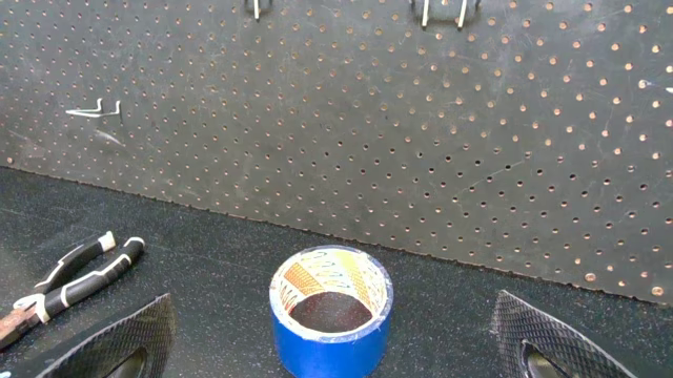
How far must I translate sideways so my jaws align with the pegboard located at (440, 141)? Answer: 4 inches to the right
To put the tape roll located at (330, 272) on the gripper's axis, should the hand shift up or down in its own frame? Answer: down
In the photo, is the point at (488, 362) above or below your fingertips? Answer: below
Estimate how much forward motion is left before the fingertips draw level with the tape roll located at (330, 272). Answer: about 5 inches
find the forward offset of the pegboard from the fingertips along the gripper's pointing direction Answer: about 9 inches
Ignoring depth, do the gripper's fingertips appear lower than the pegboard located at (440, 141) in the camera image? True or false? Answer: true
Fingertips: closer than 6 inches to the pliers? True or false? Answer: false
